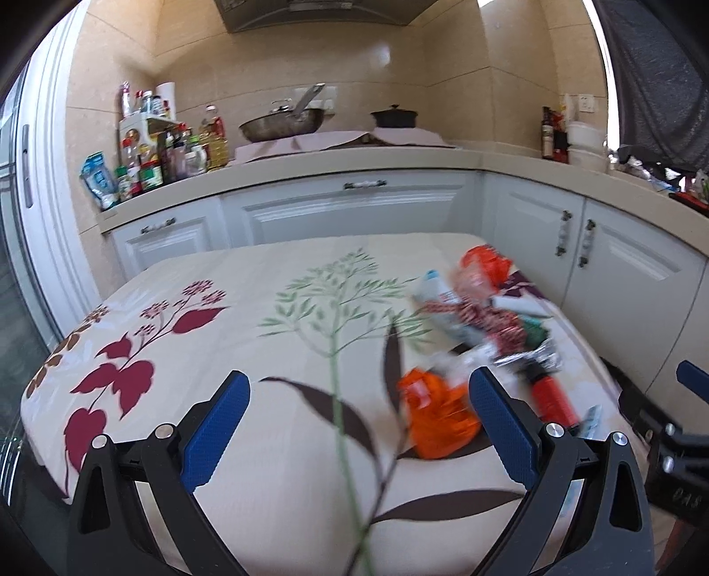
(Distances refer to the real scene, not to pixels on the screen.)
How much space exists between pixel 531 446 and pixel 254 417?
0.186 metres

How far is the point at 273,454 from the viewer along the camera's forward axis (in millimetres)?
155

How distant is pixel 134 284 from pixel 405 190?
752 mm

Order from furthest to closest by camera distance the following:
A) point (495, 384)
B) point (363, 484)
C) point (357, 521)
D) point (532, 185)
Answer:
1. point (532, 185)
2. point (363, 484)
3. point (357, 521)
4. point (495, 384)

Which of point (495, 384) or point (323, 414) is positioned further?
point (323, 414)

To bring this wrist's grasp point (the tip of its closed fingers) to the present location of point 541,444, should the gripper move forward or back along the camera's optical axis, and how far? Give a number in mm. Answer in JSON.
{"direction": "back", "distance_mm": 70}

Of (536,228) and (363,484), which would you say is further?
(536,228)

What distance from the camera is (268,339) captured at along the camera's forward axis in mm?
268

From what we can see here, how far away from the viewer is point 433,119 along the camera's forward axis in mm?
1117

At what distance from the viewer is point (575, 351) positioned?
0.208 m

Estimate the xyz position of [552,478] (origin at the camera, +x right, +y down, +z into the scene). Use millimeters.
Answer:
(50, 46, 44)

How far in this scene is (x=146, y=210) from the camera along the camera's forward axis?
1.818ft

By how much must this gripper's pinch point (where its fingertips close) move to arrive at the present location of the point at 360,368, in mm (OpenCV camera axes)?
(2, 26, 96)

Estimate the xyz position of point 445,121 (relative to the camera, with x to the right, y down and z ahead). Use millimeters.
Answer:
(408, -827, 1036)

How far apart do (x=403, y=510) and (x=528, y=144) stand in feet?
3.980

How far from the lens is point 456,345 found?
24.2cm

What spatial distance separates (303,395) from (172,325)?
0.228m

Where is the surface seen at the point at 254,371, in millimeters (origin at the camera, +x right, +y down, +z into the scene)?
(-95, 67, 228)

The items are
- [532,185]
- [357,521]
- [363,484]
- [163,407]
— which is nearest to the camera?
[357,521]

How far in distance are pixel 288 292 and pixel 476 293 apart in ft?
0.761

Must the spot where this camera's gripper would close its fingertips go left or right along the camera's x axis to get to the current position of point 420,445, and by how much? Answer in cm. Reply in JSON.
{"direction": "right", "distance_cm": 3.8}

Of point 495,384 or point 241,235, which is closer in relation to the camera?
point 495,384

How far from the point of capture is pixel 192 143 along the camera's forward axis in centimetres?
70.2

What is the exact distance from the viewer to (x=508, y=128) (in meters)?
0.767

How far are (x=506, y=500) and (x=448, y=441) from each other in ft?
0.192

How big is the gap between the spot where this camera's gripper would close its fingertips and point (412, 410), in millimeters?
53

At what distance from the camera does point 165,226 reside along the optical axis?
582mm
